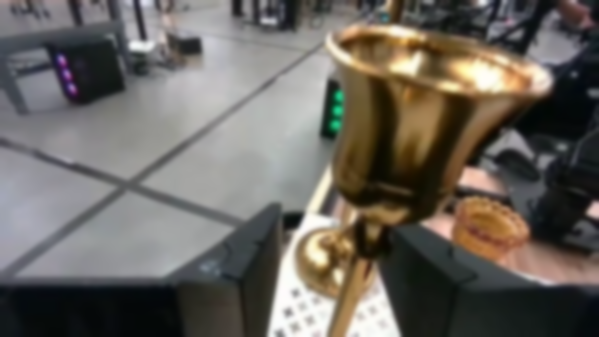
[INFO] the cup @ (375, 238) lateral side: right
